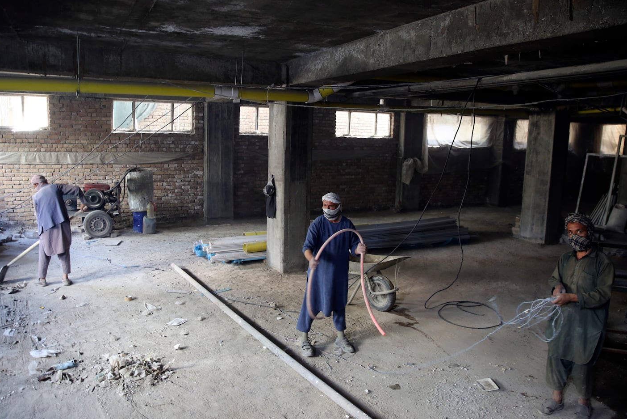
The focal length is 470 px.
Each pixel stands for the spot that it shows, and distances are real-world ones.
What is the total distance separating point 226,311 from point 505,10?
170 inches

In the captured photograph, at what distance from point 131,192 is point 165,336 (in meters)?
5.64

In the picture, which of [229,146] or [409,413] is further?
[229,146]

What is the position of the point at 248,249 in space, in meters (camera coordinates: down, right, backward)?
(0.67, -1.09, -7.97)

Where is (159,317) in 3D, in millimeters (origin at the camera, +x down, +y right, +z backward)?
(1290, -1851, -5625)

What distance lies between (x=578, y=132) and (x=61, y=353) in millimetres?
16944

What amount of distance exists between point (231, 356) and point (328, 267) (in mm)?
1322

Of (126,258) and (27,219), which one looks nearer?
(126,258)

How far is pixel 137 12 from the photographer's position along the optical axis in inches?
155

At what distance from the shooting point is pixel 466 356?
4928 mm

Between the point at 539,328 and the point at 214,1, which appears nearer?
the point at 214,1

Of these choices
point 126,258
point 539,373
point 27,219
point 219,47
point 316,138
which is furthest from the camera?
point 316,138

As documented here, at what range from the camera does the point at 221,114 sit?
37.2ft

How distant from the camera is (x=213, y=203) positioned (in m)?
11.6

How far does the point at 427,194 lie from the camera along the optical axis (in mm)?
14499

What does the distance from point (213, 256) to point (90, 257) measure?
87.1 inches

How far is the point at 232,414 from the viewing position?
3.76 meters

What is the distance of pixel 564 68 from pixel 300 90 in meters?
3.71

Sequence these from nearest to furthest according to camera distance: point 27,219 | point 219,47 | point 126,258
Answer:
point 219,47
point 126,258
point 27,219

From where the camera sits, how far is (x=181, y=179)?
11336 millimetres

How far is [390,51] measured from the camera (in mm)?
4639

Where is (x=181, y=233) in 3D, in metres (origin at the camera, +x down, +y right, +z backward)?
(0.52, -2.91, -10.27)

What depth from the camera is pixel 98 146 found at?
10.3 m
